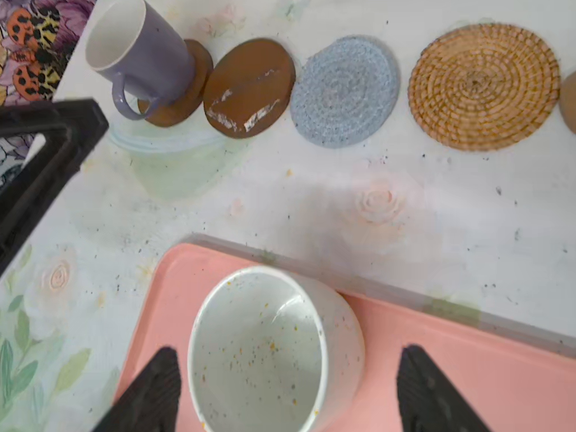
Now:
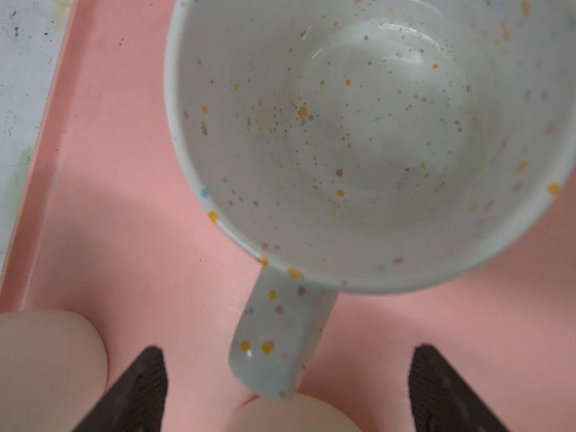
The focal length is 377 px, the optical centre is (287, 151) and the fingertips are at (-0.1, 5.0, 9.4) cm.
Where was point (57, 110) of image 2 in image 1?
[137, 342]
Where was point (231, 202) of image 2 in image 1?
[211, 416]
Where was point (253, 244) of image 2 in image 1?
out of view
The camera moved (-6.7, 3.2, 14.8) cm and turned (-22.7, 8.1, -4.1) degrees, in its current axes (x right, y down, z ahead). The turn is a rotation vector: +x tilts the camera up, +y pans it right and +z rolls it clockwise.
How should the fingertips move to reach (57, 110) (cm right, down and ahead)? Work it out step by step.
In image 1: (137, 342)
Lens distortion: small, but non-square pixels can throw off triangulation
Estimated depth ≈ 21.4 cm
Right of the camera = (x - centre x) × depth / focal length = (57 - 287) × 21.4 / 377 = -13.1 cm
Down from the camera = (y - centre y) × depth / focal length = (110 - 151) × 21.4 / 377 = -2.3 cm
Offset = (right, down, depth) - fingertips = (-13.1, -2.3, 21.4) - (-0.1, 5.0, 9.4) = (-13.0, -7.3, 12.0) cm
Between the fingers? no
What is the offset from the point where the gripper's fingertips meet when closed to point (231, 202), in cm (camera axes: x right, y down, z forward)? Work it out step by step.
In image 1: (211, 416)
Lens distortion: small
With the camera's turn undone = (211, 416) rotated by (22.7, -8.1, 4.1) degrees = (159, 233)
Shift in x = 159 - 231 = -72 px
Pixels from centre = 159 - 287 = -128 px
Depth = (focal length × move right - pixels from centre × move ahead) / shift = (377 × (-6.7) - (-128) × 14.8) / (-72) = (-2525.9 - (-1894.4)) / (-72) = -631.5 / (-72) = 8.8 cm
Right of the camera = (x - centre x) × depth / focal length = (231 - 287) × 8.8 / 377 = -1.3 cm
Down from the camera = (y - centre y) × depth / focal length = (202 - 151) × 8.8 / 377 = 1.2 cm
Offset = (right, down, depth) - fingertips = (-1.3, 1.2, 8.8) - (-0.1, 5.0, 9.4) = (-1.2, -3.8, -0.6) cm
Between the fingers? no
